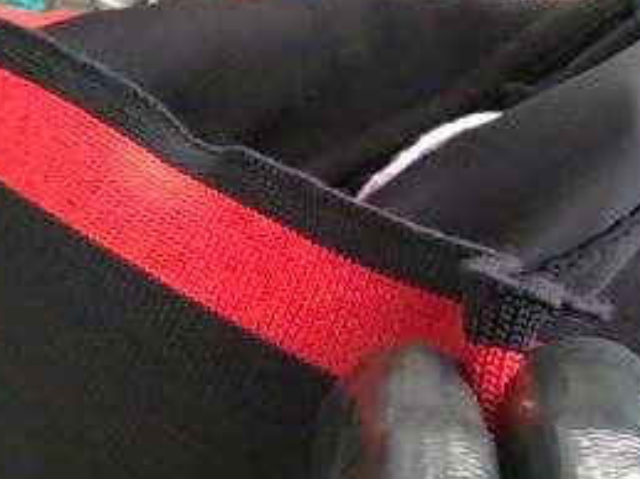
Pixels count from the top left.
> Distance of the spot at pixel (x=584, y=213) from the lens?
Roughly 5 inches.
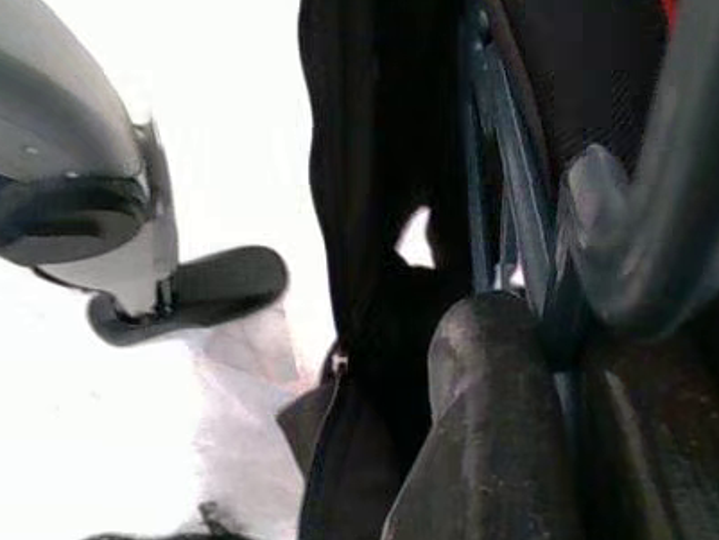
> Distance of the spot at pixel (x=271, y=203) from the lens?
Roughly 28 inches.
